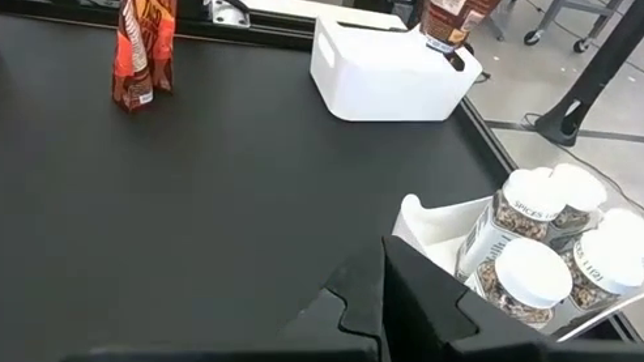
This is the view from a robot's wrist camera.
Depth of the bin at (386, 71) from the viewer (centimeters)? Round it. 48 centimeters
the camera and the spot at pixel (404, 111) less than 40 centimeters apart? no
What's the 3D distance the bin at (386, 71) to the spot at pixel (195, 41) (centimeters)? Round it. 27 centimeters
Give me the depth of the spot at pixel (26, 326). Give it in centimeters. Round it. 28 centimeters
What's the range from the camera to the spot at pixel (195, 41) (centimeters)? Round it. 57 centimeters
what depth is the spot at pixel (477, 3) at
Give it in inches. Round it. 18 inches
